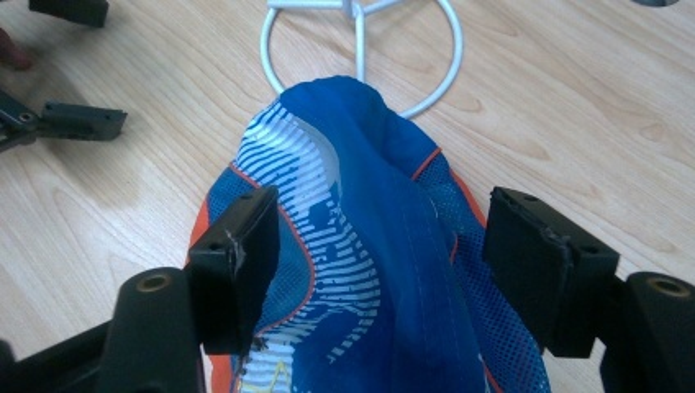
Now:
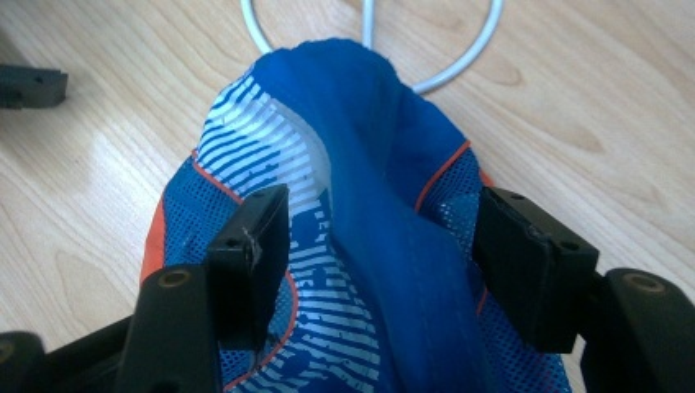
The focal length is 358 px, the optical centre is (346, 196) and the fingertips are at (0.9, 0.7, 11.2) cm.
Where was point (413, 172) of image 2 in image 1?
[399, 170]
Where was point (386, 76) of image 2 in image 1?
[375, 99]
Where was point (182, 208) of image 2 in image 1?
[223, 204]
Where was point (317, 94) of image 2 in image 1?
[328, 112]
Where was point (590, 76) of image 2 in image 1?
[535, 103]
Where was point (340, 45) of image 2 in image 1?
[342, 80]
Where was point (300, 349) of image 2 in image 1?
[319, 304]
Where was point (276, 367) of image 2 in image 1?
[300, 317]
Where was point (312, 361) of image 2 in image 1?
[329, 308]
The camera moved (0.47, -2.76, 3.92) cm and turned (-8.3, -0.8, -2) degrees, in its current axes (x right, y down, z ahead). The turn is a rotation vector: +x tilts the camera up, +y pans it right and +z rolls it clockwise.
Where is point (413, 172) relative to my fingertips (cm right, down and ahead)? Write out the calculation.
Same point in image 1: (399, 170)
Lens distortion: small
With the camera's turn undone = (399, 170) rotated by (8.3, 0.8, 2) degrees = (407, 119)
Shift in y = 119 - 172 = -53 px
Pixels from centre = 119 - 196 = -77 px
Depth = (focal length * move down - pixels from centre * move ahead) / shift = (358 * (-2.76) - (-77) * 3.92) / (-53) = (-988.08 - (-301.84)) / (-53) = -686.24 / (-53) = 12.9 cm
Right of the camera = (x - centre x) * depth / focal length = (413 - 346) * 12.9 / 358 = 2.4 cm
Down from the camera = (y - centre y) * depth / focal length = (172 - 196) * 12.9 / 358 = -0.9 cm
From the fingertips = (right, down, depth) - fingertips = (2.4, -0.9, 12.9) - (0.9, 0.7, 11.2) = (1.5, -1.6, 1.7) cm
Between the fingers? no
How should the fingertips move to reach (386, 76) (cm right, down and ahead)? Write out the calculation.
Same point in image 1: (375, 99)
Lens distortion: small
With the camera's turn undone = (375, 99) rotated by (8.3, 0.8, 2) degrees = (386, 42)
Shift in y = 42 - 76 = -34 px
Pixels from centre = 42 - 196 = -154 px
Depth = (focal length * move down - pixels from centre * move ahead) / shift = (358 * (-2.76) - (-154) * 3.92) / (-34) = (-988.08 - (-603.68)) / (-34) = -384.4 / (-34) = 11.3 cm
Right of the camera = (x - centre x) * depth / focal length = (386 - 346) * 11.3 / 358 = 1.3 cm
Down from the camera = (y - centre y) * depth / focal length = (76 - 196) * 11.3 / 358 = -3.8 cm
From the fingertips = (right, down, depth) - fingertips = (1.3, -3.8, 11.3) - (0.9, 0.7, 11.2) = (0.4, -4.5, 0.1) cm
Between the fingers? no
